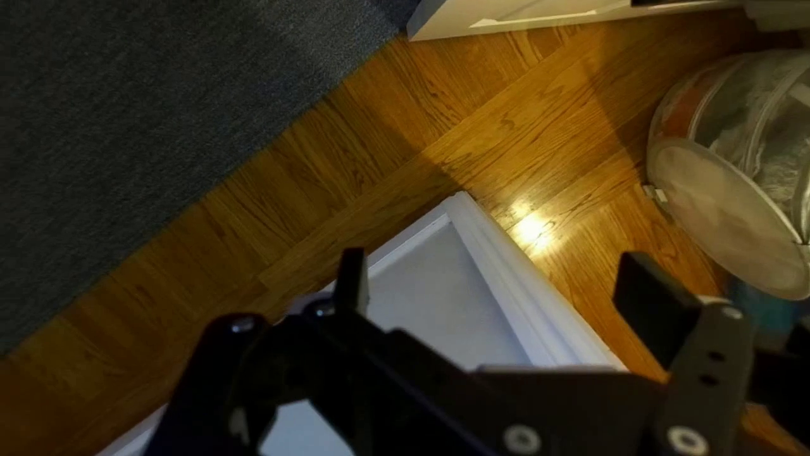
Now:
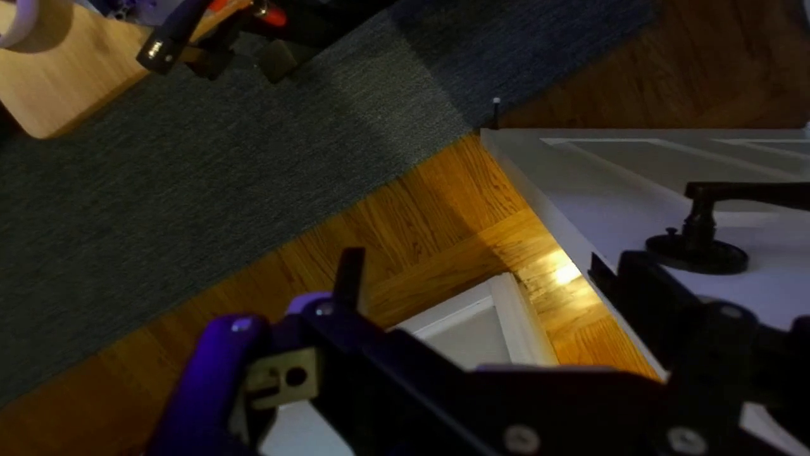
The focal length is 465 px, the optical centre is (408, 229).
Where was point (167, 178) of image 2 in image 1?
[54, 130]
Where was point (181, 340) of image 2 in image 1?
[105, 324]
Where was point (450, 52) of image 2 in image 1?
out of view
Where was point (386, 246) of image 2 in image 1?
[323, 179]
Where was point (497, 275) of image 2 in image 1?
[451, 196]
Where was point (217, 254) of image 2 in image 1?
[130, 215]
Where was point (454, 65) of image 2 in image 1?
out of view
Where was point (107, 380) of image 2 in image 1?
[25, 385]
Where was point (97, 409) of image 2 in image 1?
[19, 422]
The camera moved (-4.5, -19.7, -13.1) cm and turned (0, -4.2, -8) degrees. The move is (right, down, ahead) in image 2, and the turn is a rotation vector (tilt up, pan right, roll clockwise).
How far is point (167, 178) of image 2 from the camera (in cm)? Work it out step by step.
In image 1: (54, 130)
Lens distortion: small
Corrected for the turn = (54, 130) rotated by (0, 4.2, 8) degrees = (121, 91)
Disparity in y = 91 - 178 = -87 px
Pixels from centre = 91 - 229 = -138 px
Depth = (focal length * move down - pixels from centre * move ahead) / disparity = (465 * (-19.7) - (-138) * (-13.1)) / (-87) = (-9160.5 - 1807.8) / (-87) = -10968.3 / (-87) = 126.1 cm
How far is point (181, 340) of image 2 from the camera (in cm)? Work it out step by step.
In image 1: (105, 324)
Lens distortion: small
Corrected for the turn = (105, 324) rotated by (0, 4.2, 8) degrees = (142, 281)
Disparity in y = 281 - 340 = -59 px
Pixels from centre = 281 - 229 = 52 px
Depth = (focal length * move down - pixels from centre * move ahead) / disparity = (465 * (-19.7) - 52 * (-13.1)) / (-59) = (-9160.5 - (-681.2)) / (-59) = -8479.3 / (-59) = 143.7 cm
